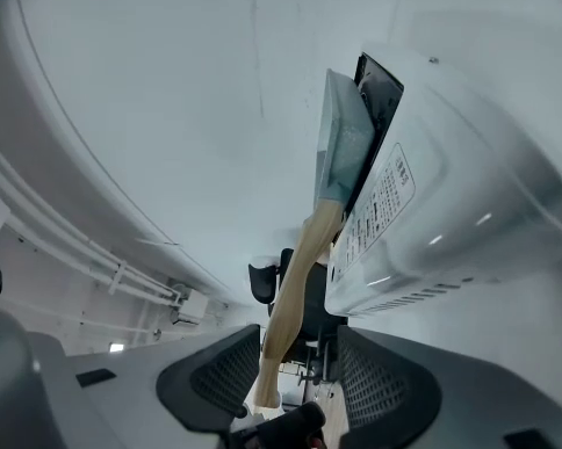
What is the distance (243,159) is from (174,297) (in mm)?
3148

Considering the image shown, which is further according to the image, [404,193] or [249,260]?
[249,260]

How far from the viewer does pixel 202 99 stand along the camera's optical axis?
49.9 centimetres

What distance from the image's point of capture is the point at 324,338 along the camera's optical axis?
1.238m

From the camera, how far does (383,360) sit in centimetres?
6.3

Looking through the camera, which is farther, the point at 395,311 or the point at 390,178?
the point at 395,311

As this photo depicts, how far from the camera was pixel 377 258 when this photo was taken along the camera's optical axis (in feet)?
0.301

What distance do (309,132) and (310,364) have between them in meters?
2.314

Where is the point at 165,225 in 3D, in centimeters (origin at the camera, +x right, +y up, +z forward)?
(-99.2, 0.4, 137.7)

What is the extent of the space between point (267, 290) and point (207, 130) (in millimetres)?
988

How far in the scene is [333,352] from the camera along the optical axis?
36.61 inches

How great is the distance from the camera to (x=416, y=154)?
0.064 meters

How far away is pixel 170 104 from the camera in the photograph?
524 millimetres

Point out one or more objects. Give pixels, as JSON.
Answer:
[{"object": "handle", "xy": [294, 294]}]

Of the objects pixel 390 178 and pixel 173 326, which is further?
pixel 173 326

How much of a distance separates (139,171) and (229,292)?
314.0 cm

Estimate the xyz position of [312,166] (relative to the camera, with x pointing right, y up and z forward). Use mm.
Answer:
(118, 221, 642)

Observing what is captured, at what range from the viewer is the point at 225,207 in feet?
3.233
